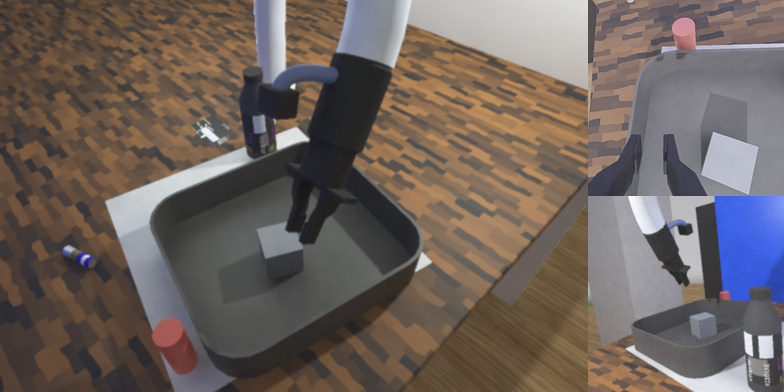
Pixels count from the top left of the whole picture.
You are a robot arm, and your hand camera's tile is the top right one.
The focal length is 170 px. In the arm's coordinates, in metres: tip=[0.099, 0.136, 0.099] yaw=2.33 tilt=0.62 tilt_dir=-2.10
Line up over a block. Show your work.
Block: at (730, 162)
Spot straight below the gripper: (676, 148)
Offset right in the picture ≈ 0.064 m
Offset up in the picture ≈ -0.017 m
Picture right, in the arm's axes = (cos(yaw), sin(yaw)) = (cos(2.33), sin(2.33)) = (-0.688, 0.725)
Picture up, in the arm's axes = (-sin(yaw), cos(yaw)) = (-0.725, -0.688)
Move = offset right × picture right + offset up × picture up = 0.064 × (-0.688, 0.725) + (-0.017) × (-0.725, -0.688) = (-0.032, 0.058) m
Goal = tip + move = (0.099, 0.136) + (-0.032, 0.058) = (0.067, 0.194) m
Distance to move = √((-0.032)² + 0.058²) = 0.066 m
Lined up to begin with (within 0.02 m)? 0.066 ≥ 0.02, so no
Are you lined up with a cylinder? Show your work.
Cylinder: at (684, 33)
Spot straight below the gripper: (676, 148)
Offset right in the picture ≈ 0.025 m
Offset up in the picture ≈ 0.140 m
Picture right, in the arm's axes = (cos(yaw), sin(yaw)) = (cos(2.33), sin(2.33)) = (-0.688, 0.725)
Picture up, in the arm's axes = (-sin(yaw), cos(yaw)) = (-0.725, -0.688)
Move = offset right × picture right + offset up × picture up = 0.025 × (-0.688, 0.725) + 0.140 × (-0.725, -0.688) = (-0.119, -0.078) m
Goal = tip + move = (0.099, 0.136) + (-0.119, -0.078) = (-0.020, 0.058) m
Distance to move = √((-0.119)² + (-0.078)²) = 0.142 m
Lined up (within 0.02 m)? 0.142 ≥ 0.02, so no
